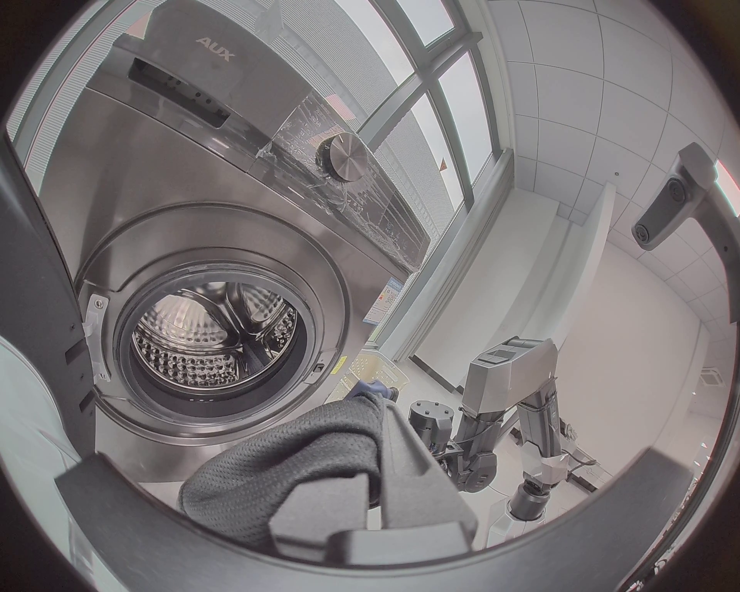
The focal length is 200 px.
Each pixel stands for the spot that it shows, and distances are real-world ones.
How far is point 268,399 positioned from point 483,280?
2484 mm

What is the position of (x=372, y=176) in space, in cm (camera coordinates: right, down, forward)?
(0.4, -16.6, 25.4)

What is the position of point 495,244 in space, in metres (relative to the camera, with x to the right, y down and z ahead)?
(1.576, -0.641, 2.202)

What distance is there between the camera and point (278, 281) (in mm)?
250

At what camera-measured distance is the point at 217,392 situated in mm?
326

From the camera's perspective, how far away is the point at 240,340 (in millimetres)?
554

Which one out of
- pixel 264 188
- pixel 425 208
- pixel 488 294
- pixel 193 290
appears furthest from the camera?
pixel 488 294

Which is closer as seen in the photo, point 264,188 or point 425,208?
point 264,188

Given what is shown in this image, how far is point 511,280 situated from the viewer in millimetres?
2054

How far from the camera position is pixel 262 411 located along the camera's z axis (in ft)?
1.134

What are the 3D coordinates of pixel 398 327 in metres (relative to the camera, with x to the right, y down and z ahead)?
(0.294, 0.327, 2.032)

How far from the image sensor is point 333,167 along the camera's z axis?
0.195 m

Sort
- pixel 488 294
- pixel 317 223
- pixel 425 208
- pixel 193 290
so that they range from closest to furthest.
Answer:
pixel 317 223 → pixel 193 290 → pixel 425 208 → pixel 488 294

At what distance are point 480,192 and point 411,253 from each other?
211.7cm

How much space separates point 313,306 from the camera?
31.5 centimetres

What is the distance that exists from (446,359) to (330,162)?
2457 millimetres

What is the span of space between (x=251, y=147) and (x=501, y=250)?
2688 millimetres

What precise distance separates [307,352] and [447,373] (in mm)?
2293

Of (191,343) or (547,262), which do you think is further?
(547,262)

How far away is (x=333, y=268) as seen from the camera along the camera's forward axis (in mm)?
297

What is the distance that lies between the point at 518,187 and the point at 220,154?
326.1 centimetres

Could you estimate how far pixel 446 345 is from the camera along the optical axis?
2.295m

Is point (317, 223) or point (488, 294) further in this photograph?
point (488, 294)
